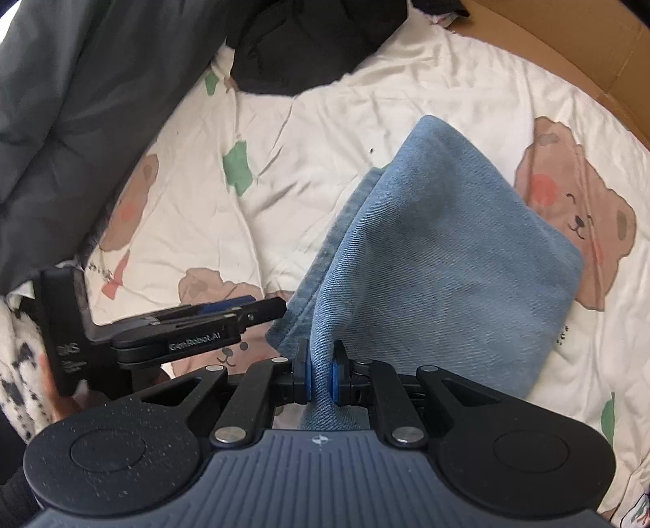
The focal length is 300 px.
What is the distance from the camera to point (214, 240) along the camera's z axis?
0.379 m

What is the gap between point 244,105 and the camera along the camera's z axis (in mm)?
370

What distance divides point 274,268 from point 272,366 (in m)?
0.263

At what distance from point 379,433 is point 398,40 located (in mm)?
435

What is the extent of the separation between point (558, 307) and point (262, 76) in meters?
0.463

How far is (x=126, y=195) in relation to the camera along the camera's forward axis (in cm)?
44.9

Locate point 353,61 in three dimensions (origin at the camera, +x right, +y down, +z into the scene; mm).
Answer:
(39, -289, 313)

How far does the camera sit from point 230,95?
37.8 cm

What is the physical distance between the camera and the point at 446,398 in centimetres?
7.1

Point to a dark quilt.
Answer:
(81,114)

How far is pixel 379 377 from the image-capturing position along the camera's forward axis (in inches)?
3.50

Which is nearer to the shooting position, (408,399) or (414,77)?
(408,399)

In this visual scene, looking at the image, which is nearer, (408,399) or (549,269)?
(408,399)

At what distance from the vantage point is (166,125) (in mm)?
429

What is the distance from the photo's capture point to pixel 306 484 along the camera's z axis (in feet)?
0.147

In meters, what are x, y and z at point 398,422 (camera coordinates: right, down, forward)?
(0.017, 0.031, 0.063)

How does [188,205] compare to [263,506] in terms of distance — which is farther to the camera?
[188,205]

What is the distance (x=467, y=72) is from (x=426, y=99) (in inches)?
3.21
